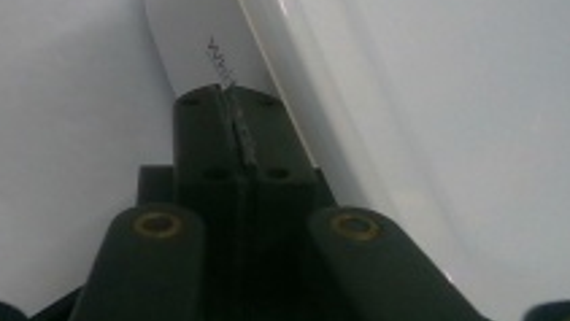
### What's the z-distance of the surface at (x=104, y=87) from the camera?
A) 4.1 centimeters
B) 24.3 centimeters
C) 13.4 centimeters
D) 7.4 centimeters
C

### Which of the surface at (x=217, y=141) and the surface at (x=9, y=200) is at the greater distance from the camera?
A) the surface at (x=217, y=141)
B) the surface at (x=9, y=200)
B

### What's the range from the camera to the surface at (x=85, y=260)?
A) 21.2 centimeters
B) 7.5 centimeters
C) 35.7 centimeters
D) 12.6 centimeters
D

